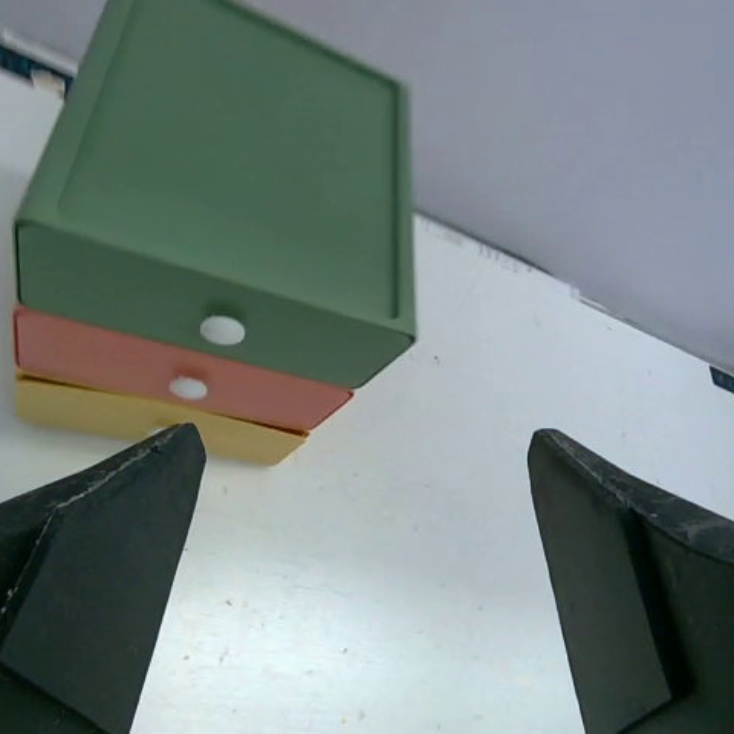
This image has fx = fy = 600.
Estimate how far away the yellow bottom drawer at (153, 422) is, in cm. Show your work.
Real size ~ 18.1 cm
Endpoints: (16, 396), (292, 449)
Apparent size = sqrt((292 - 16)**2 + (449 - 396)**2) = 281 px
Distance from the camera = focal length * real size / apparent size = 600 * 18.1 / 281 = 38.6 cm
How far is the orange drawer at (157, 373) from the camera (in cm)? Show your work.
Real size ~ 18.0 cm
Endpoints: (16, 338), (326, 416)
Apparent size = sqrt((326 - 16)**2 + (416 - 338)**2) = 320 px
Distance from the camera = focal length * real size / apparent size = 600 * 18.0 / 320 = 33.8 cm
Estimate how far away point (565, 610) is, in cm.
12.1
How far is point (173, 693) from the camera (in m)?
0.379
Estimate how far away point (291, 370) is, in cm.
33.6
